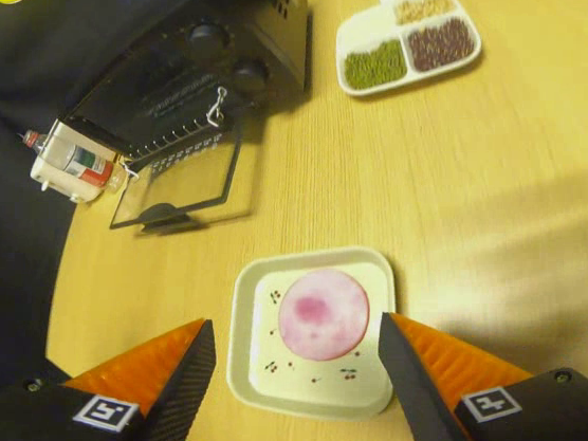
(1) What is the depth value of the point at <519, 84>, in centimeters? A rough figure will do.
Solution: Around 22 cm.
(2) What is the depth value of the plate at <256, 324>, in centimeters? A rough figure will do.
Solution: Around 29 cm.
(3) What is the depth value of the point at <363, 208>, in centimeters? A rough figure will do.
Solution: Around 28 cm.
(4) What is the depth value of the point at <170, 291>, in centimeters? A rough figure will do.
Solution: Around 40 cm.
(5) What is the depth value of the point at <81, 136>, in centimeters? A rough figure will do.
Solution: Around 57 cm.
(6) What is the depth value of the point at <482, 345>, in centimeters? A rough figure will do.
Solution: Around 18 cm.
